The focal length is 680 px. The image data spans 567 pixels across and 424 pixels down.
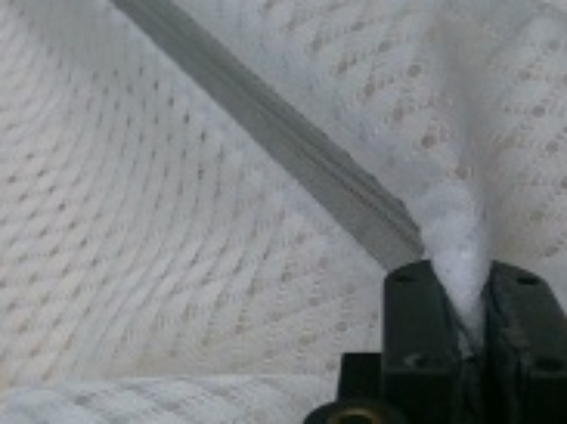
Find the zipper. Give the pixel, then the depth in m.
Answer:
(246,94), 0.162 m

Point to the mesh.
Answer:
[457,246]

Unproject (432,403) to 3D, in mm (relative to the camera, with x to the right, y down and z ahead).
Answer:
(16, 21, 70)

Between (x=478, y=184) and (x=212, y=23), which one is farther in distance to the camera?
(x=212, y=23)

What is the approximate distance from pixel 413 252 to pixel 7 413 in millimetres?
79

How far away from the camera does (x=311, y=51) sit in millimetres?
130

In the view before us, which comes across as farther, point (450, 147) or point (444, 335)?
point (450, 147)

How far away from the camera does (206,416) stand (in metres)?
0.112

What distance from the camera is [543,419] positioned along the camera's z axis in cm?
6.8

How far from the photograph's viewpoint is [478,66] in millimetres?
128

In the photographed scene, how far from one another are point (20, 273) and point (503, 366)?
0.119 m

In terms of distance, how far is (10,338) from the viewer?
14.8 cm

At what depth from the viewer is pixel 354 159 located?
5.25 inches

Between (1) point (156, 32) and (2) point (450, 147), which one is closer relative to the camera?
(2) point (450, 147)

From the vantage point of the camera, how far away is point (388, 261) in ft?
0.413

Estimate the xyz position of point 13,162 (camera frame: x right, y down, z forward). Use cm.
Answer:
(-6.7, -1.2, 18.5)

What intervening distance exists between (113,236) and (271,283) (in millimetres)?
47

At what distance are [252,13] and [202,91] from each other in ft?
0.104

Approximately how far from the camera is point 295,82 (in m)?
0.136
